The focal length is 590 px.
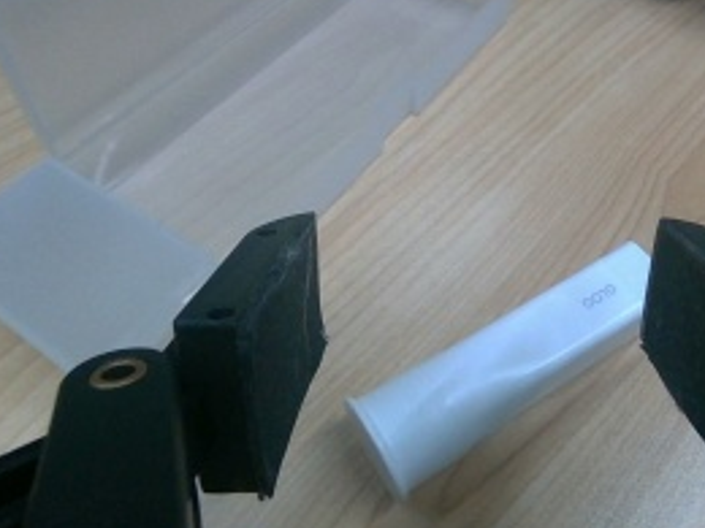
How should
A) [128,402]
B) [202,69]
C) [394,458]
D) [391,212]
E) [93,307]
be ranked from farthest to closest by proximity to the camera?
[202,69]
[391,212]
[93,307]
[394,458]
[128,402]

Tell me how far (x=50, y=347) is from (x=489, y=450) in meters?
0.111

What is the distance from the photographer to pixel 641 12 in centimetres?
23.8

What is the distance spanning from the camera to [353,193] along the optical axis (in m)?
0.200

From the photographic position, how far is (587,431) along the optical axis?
14.6 centimetres

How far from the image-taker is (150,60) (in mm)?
198

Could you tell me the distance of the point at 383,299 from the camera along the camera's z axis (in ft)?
0.578

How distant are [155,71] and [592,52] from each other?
0.544 feet

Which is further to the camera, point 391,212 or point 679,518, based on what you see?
point 391,212

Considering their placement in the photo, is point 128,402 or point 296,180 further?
point 296,180

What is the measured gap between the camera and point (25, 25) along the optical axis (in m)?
0.144

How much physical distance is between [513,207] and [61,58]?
5.35 inches

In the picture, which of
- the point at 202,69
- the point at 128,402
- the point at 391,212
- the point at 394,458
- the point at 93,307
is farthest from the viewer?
the point at 202,69

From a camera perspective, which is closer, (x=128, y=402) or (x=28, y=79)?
(x=128, y=402)

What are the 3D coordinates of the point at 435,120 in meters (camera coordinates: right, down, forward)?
(0.031, -0.053, 0.215)

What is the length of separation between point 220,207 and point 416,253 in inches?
2.67

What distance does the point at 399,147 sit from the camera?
0.210m

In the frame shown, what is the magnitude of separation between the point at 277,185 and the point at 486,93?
0.087 m

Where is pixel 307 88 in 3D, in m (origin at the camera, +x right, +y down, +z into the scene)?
(-0.017, -0.069, 0.231)

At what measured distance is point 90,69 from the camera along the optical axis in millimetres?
175

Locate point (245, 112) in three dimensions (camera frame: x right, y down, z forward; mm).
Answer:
(-39, -57, 227)

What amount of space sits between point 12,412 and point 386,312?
104 millimetres

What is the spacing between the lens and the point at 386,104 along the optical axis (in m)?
0.204
